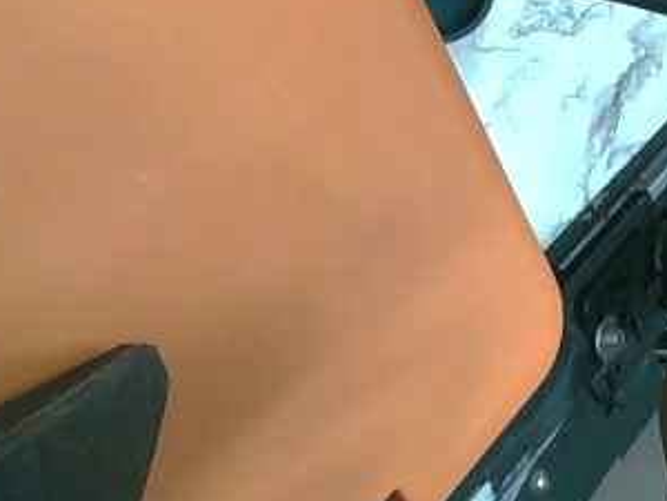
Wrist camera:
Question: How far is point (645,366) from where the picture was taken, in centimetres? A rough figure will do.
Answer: It's 54 centimetres away.

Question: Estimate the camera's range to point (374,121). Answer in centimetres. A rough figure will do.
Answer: 18 centimetres or so.

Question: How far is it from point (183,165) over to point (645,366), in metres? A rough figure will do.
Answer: It comes to 0.45 metres.

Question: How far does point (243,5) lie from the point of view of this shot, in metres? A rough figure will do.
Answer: 0.16 metres, roughly.

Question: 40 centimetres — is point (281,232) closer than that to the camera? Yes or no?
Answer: yes

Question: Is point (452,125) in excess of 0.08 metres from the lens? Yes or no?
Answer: yes

